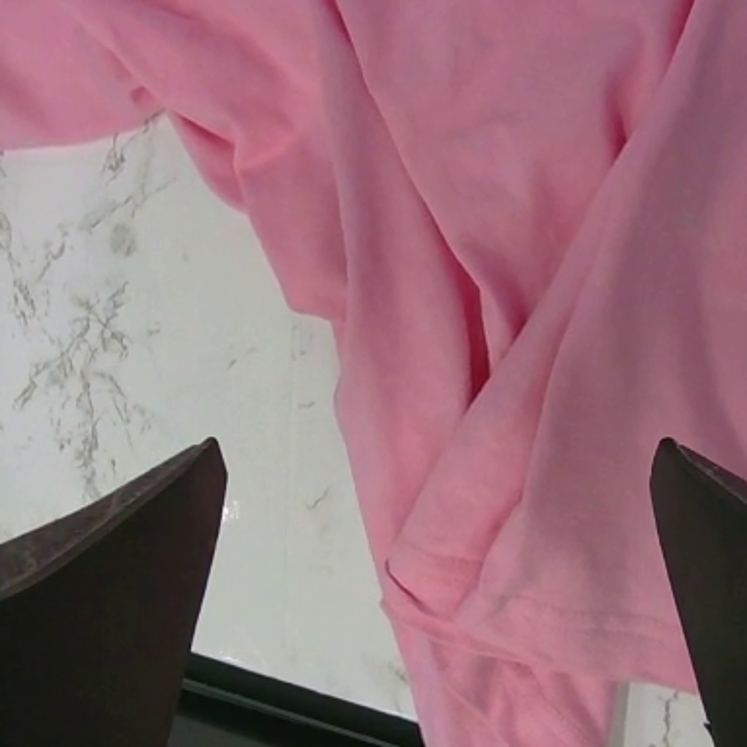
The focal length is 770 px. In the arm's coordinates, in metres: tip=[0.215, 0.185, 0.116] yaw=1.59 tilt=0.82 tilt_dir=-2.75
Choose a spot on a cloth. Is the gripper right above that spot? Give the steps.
Cloth: at (605, 180)
Spot straight below the gripper: (540, 397)
Offset right in the picture ≈ 0.015 m
Offset up in the picture ≈ 0.064 m
Picture right, in the arm's axes = (cos(yaw), sin(yaw)) = (cos(1.59), sin(1.59)) = (-0.019, 1.000)
Picture up, in the arm's axes = (-sin(yaw), cos(yaw)) = (-1.000, -0.019)
Move = offset right × picture right + offset up × picture up = 0.015 × (-0.019, 1.000) + 0.064 × (-1.000, -0.019) = (-0.064, 0.014) m
Goal = tip + move = (0.215, 0.185) + (-0.064, 0.014) = (0.151, 0.199) m
Length of the move = √((-0.064)² + 0.014²) = 0.066 m
Lined up (within 0.02 m)? 0.066 ≥ 0.02, so no
